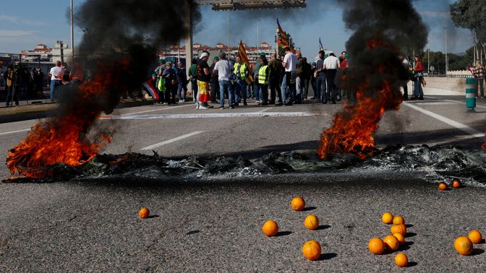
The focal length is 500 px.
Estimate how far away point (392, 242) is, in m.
3.281
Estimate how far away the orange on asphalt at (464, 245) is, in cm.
318.0
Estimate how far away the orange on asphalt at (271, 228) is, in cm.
360.2
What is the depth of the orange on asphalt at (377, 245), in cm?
322.3
